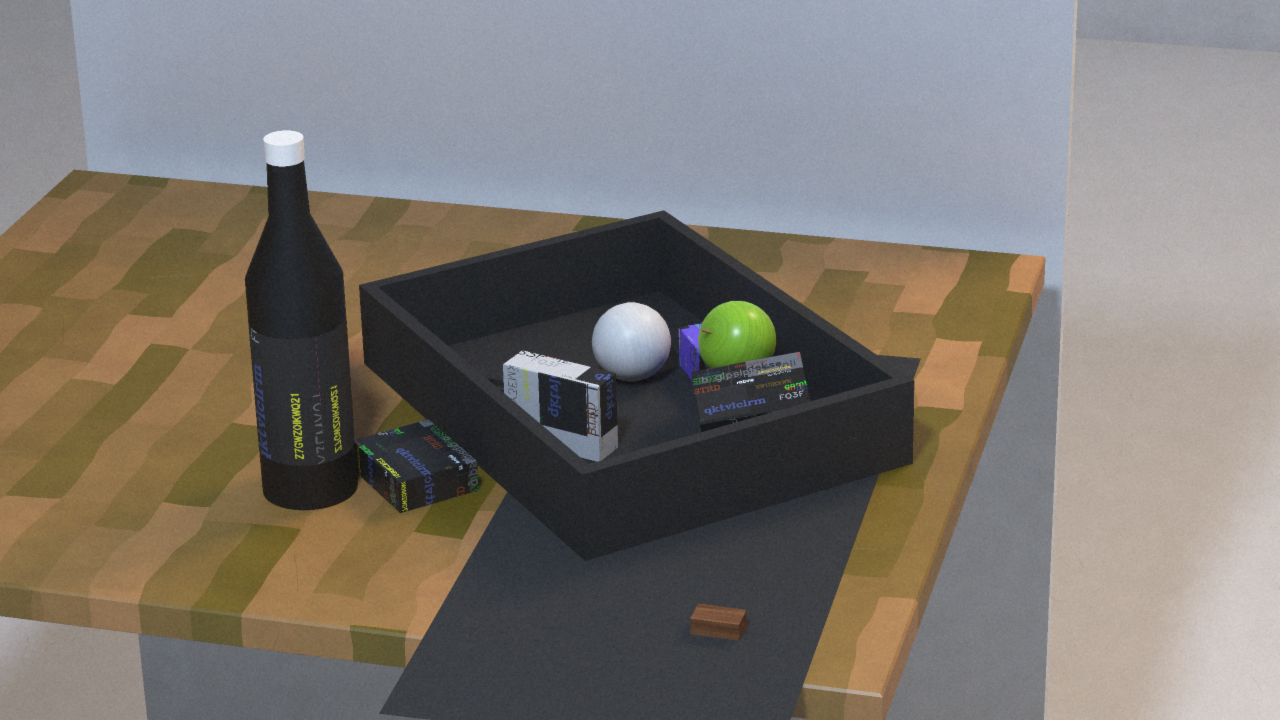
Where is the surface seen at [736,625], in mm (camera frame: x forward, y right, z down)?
(2263, 70, 193)

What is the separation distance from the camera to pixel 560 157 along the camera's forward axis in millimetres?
3014

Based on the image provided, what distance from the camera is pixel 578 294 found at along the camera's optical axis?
2.762m

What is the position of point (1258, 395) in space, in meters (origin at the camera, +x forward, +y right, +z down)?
(4.327, 0.859, 0.049)

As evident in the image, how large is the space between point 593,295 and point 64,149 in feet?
8.681

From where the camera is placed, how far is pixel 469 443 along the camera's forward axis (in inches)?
99.40

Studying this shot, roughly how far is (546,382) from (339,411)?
0.577 feet

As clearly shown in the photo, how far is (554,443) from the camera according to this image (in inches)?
94.10

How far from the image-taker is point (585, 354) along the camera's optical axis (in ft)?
8.832

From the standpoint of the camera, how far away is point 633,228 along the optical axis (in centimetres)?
276.4

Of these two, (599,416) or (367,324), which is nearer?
(599,416)

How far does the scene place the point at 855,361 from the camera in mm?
2525

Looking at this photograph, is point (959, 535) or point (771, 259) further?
point (959, 535)

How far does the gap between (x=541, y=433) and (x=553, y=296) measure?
1.187 feet

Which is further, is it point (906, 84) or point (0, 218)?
point (0, 218)

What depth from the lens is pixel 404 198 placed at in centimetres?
307.9

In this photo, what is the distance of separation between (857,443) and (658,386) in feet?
0.759
